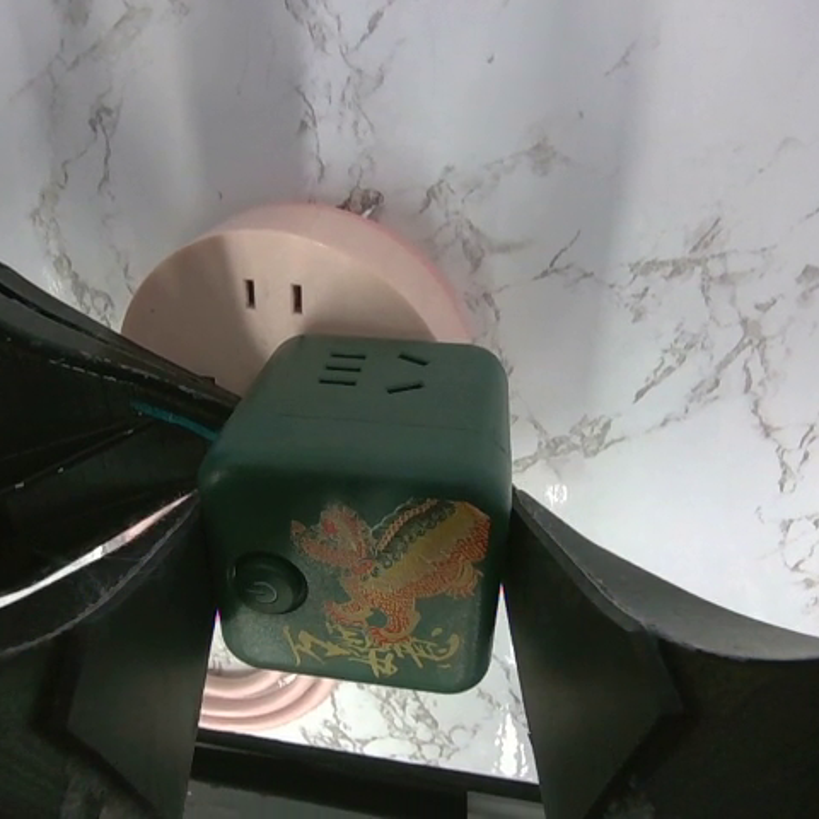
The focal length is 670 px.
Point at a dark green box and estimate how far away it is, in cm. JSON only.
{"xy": [359, 473], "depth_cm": 11.4}
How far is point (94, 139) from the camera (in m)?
0.20
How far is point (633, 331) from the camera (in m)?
0.19
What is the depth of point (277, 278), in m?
0.17
